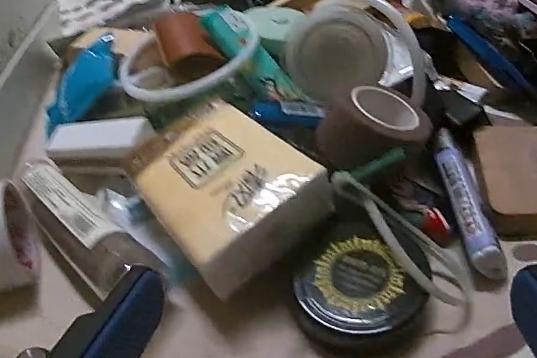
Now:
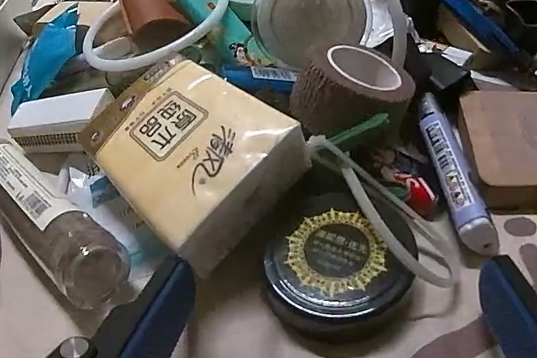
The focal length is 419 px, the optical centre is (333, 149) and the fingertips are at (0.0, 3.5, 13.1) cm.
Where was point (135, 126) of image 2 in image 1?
[175, 157]
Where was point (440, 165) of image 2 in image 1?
[454, 197]
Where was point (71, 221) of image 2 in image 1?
[117, 240]
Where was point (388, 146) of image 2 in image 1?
[407, 178]
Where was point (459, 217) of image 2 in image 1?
[471, 244]
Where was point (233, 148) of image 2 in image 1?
[263, 183]
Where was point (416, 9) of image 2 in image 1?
[434, 45]
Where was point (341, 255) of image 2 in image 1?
[363, 278]
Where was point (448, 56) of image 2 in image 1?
[463, 93]
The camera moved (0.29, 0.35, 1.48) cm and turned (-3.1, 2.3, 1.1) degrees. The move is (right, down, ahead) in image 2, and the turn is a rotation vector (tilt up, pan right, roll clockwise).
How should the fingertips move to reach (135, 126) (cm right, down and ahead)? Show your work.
In image 1: (175, 157)
Lens distortion: too large to triangulate
Depth ≈ 13.3 cm
Right of the camera ≈ -6.9 cm
Down from the camera ≈ -0.8 cm
From the fingertips = (right, down, depth) - fingertips = (-6.9, -0.8, 13.3) - (0.0, 3.5, 13.1) = (-6.9, -4.3, 0.2) cm
Is that point where the fingertips would close? no
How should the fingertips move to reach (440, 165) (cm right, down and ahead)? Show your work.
In image 1: (454, 197)
Lens distortion: small
Without the rotation = (454, 197) rotated by (3.1, -2.3, -1.1) degrees = (436, 172)
Disparity in y = 172 - 165 = 7 px, too small to triangulate
Depth ≈ 15.2 cm
Right of the camera = (x - centre x) × depth / focal length = (440 - 333) × 15.2 / 419 = 3.9 cm
Down from the camera = (y - centre y) × depth / focal length = (165 - 149) × 15.2 / 419 = 0.6 cm
From the fingertips = (right, down, depth) - fingertips = (3.9, 0.6, 15.2) - (0.0, 3.5, 13.1) = (3.9, -2.9, 2.1) cm
Is that point where the fingertips would close? no
